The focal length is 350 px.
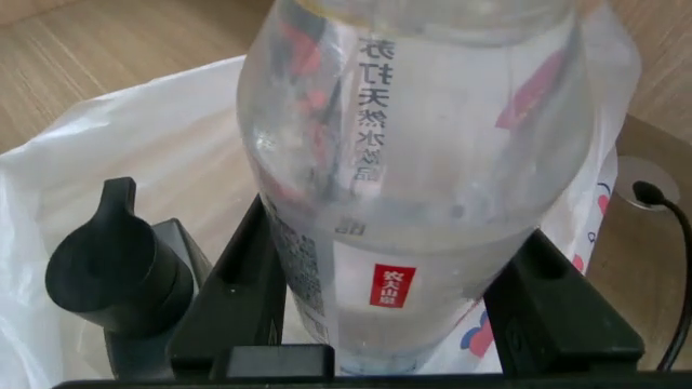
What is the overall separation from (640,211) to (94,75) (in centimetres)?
46.0

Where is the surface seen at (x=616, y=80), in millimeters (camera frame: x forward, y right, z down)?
(188, 146, -60)

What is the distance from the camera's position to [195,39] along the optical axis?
0.312 meters

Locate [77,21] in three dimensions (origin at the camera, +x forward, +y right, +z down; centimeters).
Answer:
(31.3, -23.8, -15.3)

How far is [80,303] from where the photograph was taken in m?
0.102

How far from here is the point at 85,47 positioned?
0.295 meters

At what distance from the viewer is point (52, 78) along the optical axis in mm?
271

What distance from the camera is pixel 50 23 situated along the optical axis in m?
0.309

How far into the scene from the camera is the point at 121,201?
4.66 inches

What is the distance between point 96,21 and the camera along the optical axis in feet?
1.038

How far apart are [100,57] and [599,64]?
1.164ft

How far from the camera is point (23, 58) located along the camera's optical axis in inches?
11.06

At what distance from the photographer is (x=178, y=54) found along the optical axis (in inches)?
11.75

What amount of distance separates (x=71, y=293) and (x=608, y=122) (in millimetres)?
258

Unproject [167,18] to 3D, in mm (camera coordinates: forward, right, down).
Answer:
(326, -164, -161)
